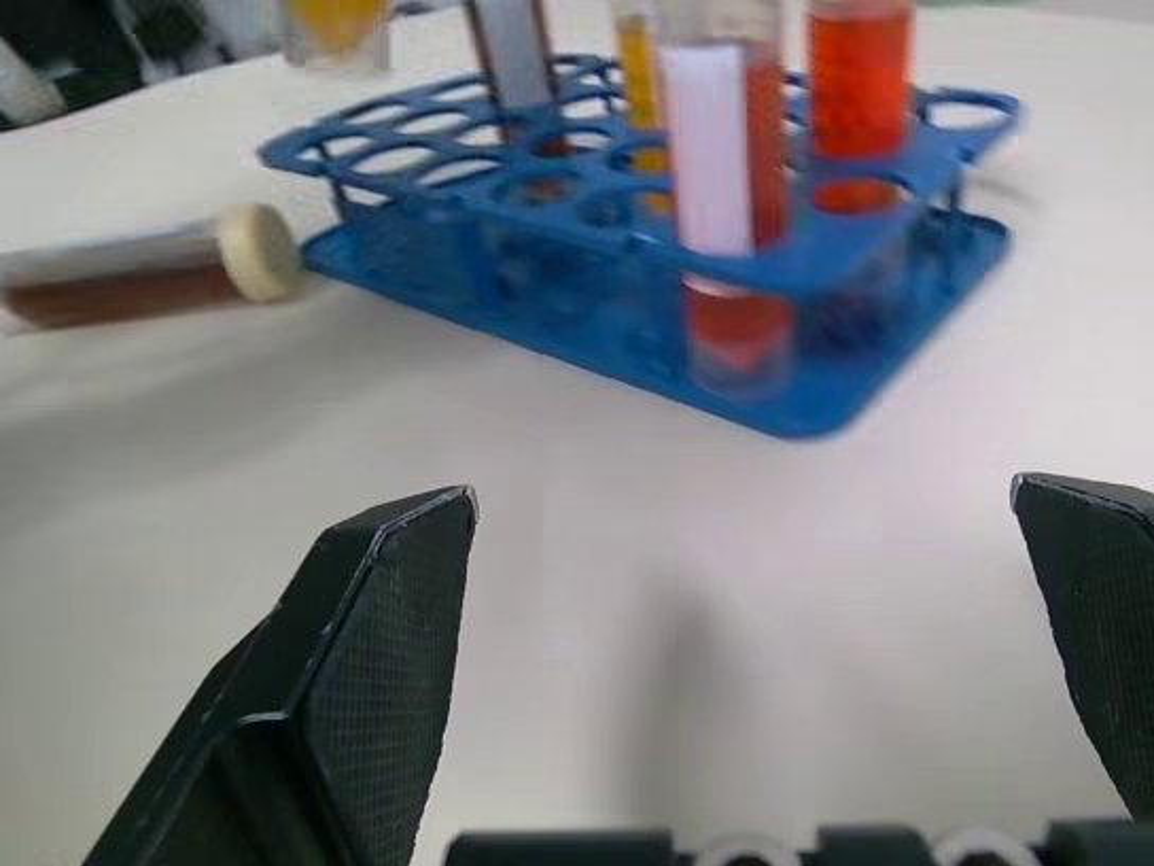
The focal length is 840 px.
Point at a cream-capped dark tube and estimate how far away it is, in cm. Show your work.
Position in the image: (238, 255)
Opposite edges: (143, 234), (153, 314)
Apparent span = sqrt((153 - 143)^2 + (314 - 234)^2) = 81 px
Actual span ≈ 2.8 cm
Depth = focal length * actual span / apparent span = 840 * 2.8 / 81 = 29.0 cm
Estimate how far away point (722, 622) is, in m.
0.168
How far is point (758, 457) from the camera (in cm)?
20.5
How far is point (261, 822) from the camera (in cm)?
6.2
